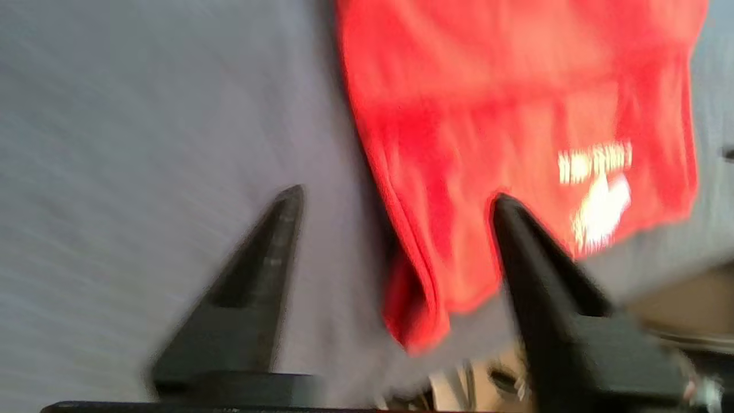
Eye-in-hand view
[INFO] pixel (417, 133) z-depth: 0.19 m
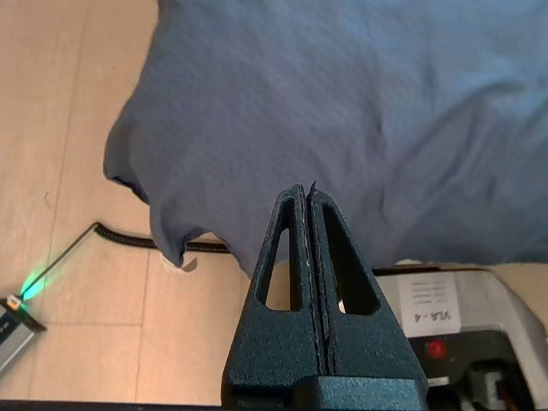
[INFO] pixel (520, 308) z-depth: 0.60 m
